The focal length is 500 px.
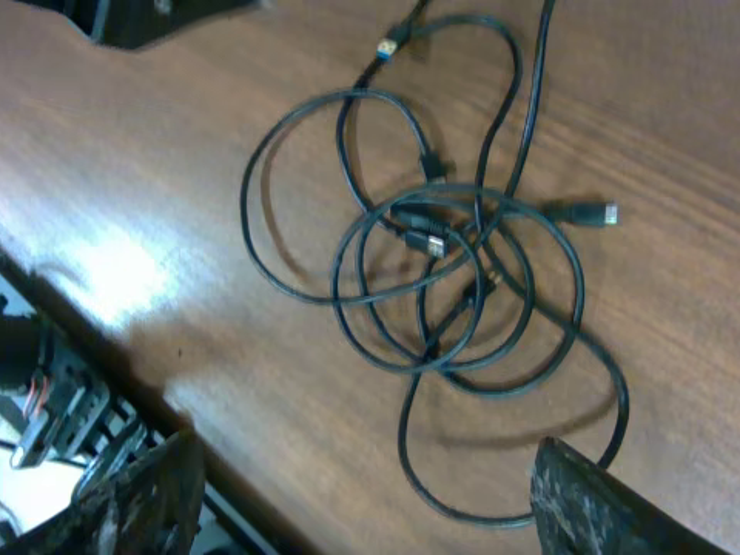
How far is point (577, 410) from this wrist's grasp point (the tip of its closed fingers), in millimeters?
252

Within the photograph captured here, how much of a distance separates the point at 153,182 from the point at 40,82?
0.213 meters

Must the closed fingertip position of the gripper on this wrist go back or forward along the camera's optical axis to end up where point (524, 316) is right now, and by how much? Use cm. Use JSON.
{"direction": "forward", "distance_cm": 22.6}

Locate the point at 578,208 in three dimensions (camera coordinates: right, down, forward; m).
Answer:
(0.137, -0.045, 0.327)

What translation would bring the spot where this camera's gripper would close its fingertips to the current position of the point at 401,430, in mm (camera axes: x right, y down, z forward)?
(21, 69, 242)

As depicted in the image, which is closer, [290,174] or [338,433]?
[338,433]

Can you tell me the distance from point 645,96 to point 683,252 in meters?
0.108

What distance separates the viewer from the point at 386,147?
384mm

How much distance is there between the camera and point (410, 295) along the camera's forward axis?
0.356m

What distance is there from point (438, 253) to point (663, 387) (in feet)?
0.523

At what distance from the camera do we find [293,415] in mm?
367

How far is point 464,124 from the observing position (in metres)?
0.367

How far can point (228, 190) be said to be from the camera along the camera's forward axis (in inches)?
16.72

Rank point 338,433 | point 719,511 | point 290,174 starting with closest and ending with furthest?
point 719,511 → point 338,433 → point 290,174

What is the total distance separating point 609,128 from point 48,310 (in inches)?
19.59

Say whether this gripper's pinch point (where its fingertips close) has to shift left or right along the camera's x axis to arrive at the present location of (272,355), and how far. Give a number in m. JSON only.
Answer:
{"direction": "left", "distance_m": 0.075}

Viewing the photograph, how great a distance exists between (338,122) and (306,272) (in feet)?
0.401

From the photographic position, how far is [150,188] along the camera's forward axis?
454 millimetres

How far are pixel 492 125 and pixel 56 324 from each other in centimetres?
39.0

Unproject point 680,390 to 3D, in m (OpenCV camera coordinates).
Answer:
(0.183, 0.067, 0.292)

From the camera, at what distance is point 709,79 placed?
0.319m

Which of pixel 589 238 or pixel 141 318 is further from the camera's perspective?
pixel 141 318

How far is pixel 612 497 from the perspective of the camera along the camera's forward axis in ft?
0.224

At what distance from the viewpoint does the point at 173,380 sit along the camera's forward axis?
0.407m

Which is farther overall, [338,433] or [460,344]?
[338,433]

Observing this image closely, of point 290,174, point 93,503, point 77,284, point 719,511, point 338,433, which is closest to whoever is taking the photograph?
point 93,503

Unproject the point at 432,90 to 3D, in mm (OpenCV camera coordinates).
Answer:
(48, -143, 381)
